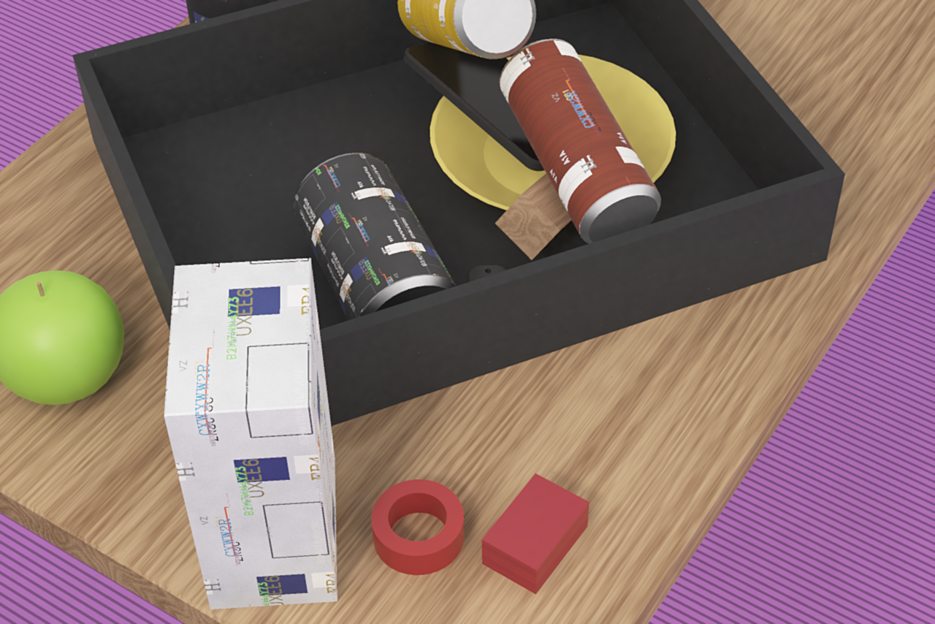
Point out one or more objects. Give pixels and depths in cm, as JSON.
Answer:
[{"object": "can", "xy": [578, 141], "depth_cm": 98.3}]

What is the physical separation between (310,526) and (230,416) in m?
0.096

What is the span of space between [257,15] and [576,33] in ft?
0.788

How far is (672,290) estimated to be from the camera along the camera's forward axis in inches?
39.54

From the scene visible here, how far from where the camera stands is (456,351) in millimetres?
961

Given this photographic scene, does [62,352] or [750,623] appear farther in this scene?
[750,623]

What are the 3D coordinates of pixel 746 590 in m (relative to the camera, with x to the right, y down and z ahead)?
(0.331, 0.331, 1.962)

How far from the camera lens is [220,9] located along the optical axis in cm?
113.6

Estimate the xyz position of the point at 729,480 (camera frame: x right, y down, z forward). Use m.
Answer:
(0.149, 0.096, 0.936)

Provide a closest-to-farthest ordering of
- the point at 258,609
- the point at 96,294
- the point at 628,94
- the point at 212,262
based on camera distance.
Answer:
the point at 258,609 < the point at 96,294 < the point at 212,262 < the point at 628,94

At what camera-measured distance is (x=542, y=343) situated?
989 millimetres

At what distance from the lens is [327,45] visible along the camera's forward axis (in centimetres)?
114.6

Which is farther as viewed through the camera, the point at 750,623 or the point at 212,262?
the point at 750,623

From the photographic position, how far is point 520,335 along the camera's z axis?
97.5 centimetres

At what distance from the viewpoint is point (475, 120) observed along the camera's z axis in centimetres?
107.4

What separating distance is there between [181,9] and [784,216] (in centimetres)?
190.4

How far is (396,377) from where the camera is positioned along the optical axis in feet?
3.136

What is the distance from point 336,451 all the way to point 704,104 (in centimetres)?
36.9
